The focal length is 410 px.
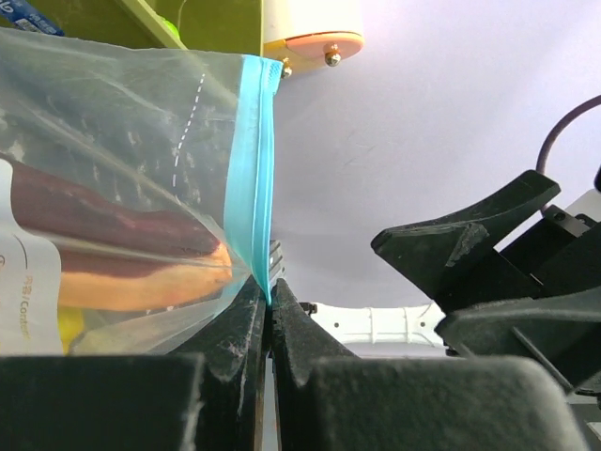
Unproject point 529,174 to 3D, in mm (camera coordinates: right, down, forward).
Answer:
(141, -32, 259)

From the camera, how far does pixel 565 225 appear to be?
246 mm

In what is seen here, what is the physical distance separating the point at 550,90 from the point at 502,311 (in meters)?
0.643

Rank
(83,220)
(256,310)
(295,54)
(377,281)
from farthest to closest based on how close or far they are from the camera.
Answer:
(377,281) → (295,54) → (83,220) → (256,310)

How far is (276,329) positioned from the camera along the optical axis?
0.303 ft

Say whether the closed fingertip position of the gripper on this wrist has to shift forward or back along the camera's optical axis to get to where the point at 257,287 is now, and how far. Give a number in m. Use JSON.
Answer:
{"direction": "back", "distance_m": 0.026}

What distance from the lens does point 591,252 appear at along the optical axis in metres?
0.225

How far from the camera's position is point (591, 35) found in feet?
2.104

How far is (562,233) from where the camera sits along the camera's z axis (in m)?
0.246

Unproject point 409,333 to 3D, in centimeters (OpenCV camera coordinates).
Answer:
(14.8, 14.7, 56.1)

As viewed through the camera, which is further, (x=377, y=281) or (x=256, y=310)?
(x=377, y=281)

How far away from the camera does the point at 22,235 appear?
150mm

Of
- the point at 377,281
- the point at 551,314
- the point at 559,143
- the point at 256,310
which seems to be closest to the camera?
the point at 256,310

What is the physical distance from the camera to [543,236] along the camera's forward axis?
10.12 inches

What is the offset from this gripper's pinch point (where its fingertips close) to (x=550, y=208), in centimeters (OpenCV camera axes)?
(16.5, -3.1, 10.9)

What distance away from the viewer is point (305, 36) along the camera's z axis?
19.26 inches

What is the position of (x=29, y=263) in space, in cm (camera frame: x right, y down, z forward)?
(-10.6, 1.5, 15.1)

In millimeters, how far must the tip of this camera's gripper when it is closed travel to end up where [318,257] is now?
725

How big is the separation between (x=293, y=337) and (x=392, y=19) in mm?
729

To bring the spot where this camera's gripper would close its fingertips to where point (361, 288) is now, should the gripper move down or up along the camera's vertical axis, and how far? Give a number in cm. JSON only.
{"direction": "down", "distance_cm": 11.4}

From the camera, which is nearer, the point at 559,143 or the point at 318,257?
the point at 559,143

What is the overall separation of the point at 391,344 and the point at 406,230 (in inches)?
15.05

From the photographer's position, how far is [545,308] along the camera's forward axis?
0.182 metres

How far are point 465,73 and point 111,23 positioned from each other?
0.603 m

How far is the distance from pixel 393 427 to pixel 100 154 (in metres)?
0.151

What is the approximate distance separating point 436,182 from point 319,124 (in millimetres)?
241
